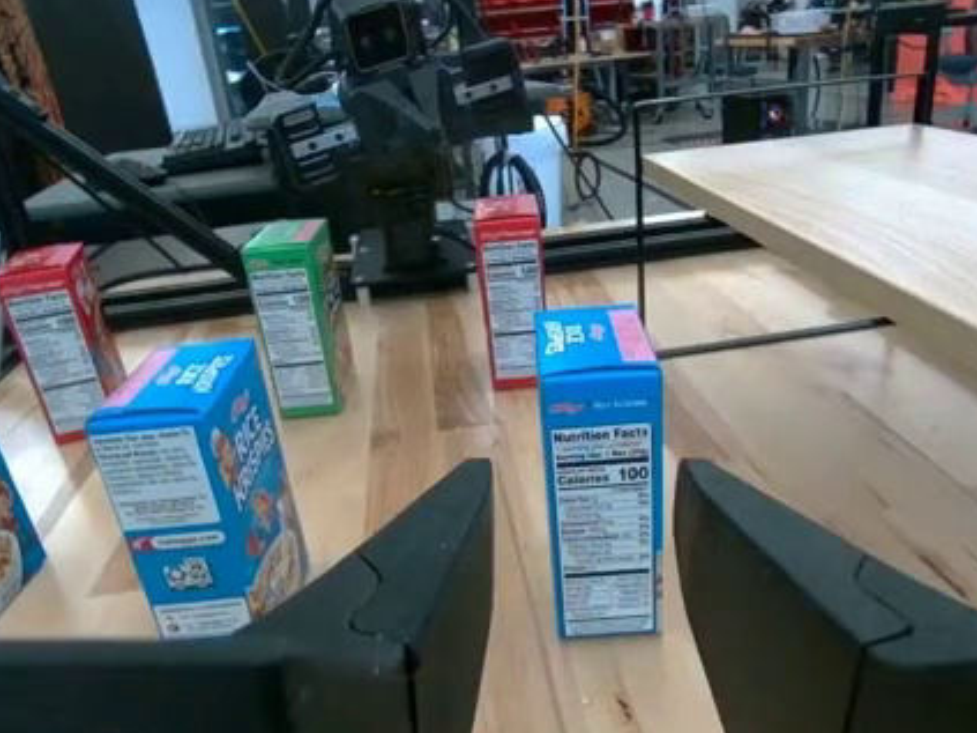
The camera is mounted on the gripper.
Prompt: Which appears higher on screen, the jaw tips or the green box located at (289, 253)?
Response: The green box located at (289, 253) is higher in the photo.

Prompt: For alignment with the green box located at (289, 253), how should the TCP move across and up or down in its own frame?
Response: It's 15.6 cm to the left and 4.5 cm down in the gripper's frame.

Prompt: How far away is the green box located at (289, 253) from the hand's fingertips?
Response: It's 40.8 cm.

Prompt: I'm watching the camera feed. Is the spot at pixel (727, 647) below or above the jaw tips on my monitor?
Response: The spot at pixel (727, 647) appears below the jaw tips in the camera image.

